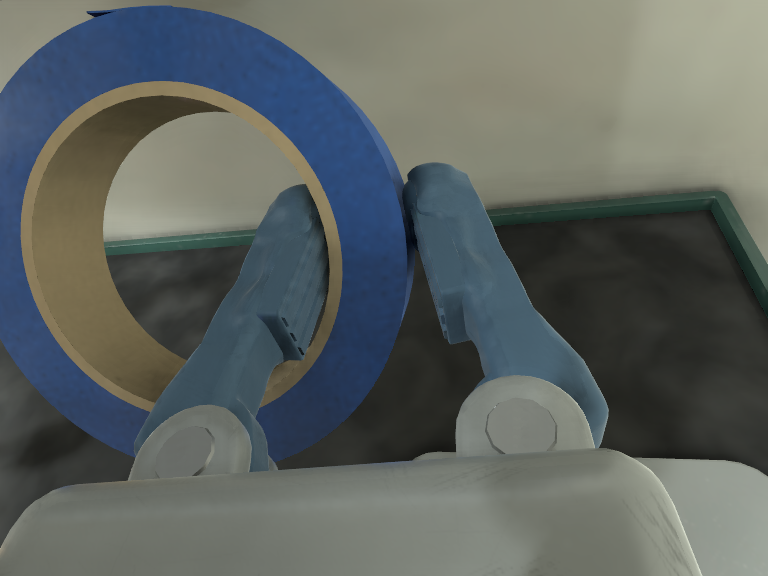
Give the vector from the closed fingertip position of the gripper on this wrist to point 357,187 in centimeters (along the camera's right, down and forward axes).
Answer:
(-0.3, -0.3, -1.7)

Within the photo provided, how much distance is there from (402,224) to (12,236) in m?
0.10

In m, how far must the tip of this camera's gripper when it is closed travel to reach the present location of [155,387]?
0.08

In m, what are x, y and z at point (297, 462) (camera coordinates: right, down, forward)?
(-0.050, 0.101, 0.273)

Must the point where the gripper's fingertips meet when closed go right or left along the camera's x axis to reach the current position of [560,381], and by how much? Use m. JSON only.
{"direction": "right", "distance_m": 0.029}

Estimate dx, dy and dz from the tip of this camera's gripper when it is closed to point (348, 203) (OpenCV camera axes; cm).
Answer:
(-0.5, 0.1, -1.6)

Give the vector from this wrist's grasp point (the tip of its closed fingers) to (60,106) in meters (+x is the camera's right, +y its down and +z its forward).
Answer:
(-0.072, -0.022, -0.012)

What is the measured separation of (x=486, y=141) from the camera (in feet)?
1.09

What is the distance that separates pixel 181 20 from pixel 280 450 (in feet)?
0.34

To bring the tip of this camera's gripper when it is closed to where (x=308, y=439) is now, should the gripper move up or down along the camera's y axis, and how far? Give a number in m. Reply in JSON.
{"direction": "down", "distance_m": 0.058}

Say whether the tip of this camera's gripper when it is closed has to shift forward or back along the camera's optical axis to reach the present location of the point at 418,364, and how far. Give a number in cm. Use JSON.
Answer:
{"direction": "forward", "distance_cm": 18.0}

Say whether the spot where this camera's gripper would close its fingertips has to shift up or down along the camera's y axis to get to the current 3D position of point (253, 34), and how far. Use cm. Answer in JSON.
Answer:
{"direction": "up", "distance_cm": 3.4}

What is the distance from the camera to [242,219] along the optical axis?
415mm

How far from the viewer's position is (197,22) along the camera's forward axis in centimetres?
10.1

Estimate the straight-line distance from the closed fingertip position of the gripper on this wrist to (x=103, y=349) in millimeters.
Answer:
83

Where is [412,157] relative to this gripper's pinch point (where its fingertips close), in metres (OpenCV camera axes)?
(0.024, -0.077, 0.227)

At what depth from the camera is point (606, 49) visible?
0.28m

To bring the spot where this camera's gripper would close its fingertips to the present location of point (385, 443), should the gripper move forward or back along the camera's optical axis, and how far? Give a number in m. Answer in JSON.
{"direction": "forward", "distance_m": 0.149}

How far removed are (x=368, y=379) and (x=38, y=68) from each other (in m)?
0.10

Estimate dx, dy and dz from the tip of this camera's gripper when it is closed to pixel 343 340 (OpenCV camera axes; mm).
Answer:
(-7, 32, -9)
